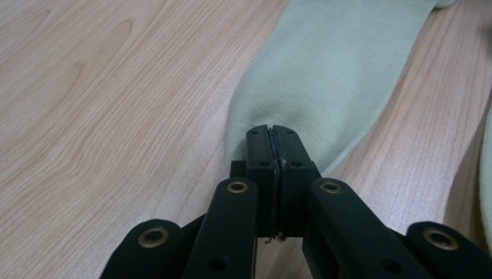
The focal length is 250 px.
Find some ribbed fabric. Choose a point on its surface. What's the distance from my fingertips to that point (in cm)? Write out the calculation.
Where the fingertips would meet: pixel (267, 156), depth ≈ 11.4 cm
Ribbed fabric: pixel (318, 83), depth ≈ 11.3 cm
Forward = object depth − fingertip depth = 11.3 − 11.4 = -0.1 cm
Right of the fingertips ≈ 2.3 cm
Down from the fingertips ≈ -3.3 cm
Distance = √(forward² + right² + down²) = √((-0.1)² + 2.3² + (-3.3)²) = 4.0 cm
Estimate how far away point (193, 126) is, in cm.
12.6
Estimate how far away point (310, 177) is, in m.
0.076
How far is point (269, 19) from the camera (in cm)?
15.7
